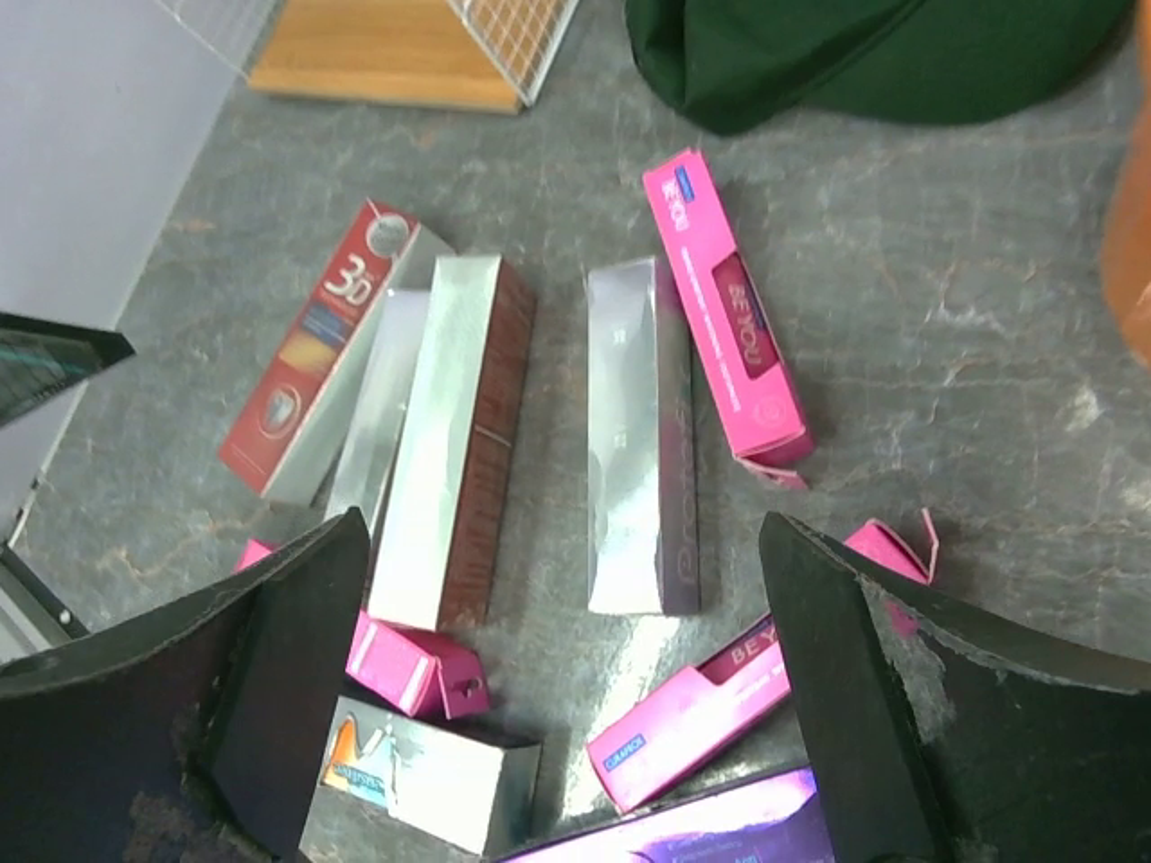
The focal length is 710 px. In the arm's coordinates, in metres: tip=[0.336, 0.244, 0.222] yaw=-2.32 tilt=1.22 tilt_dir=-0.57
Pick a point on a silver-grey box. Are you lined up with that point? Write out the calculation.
Silver-grey box: pixel (461, 786)
Spot straight below the gripper: (757, 602)
Gap right in the picture ≈ -0.135 m
Gap up in the picture ≈ -0.081 m
Picture right, in the arm's axes = (cos(yaw), sin(yaw)) = (cos(-2.32), sin(-2.32)) = (-0.681, -0.732)
Picture up, in the arm's axes = (-sin(yaw), cos(yaw)) = (0.732, -0.681)
Move = gap right · picture right + gap up · picture up = -0.135 · (-0.681, -0.732) + (-0.081) · (0.732, -0.681) = (0.033, 0.154) m
Target = tip + move = (0.336, 0.244) + (0.033, 0.154) = (0.369, 0.398) m
Length of the move = √(0.033² + 0.154²) = 0.157 m
Lined up (within 0.02 m)? 0.157 ≥ 0.02, so no
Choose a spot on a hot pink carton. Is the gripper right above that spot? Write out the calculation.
Hot pink carton: pixel (749, 378)
Spot straight below the gripper: (757, 602)
Gap right in the picture ≈ 0.013 m
Gap up in the picture ≈ 0.095 m
Picture right, in the arm's axes = (cos(yaw), sin(yaw)) = (cos(-2.32), sin(-2.32)) = (-0.681, -0.732)
Picture up, in the arm's axes = (-sin(yaw), cos(yaw)) = (0.732, -0.681)
Move = gap right · picture right + gap up · picture up = 0.013 · (-0.681, -0.732) + 0.095 · (0.732, -0.681) = (0.061, -0.074) m
Target = tip + move = (0.336, 0.244) + (0.061, -0.074) = (0.397, 0.170) m
Length of the move = √(0.061² + (-0.074)²) = 0.096 m
Lined up (within 0.02 m)? 0.096 ≥ 0.02, so no
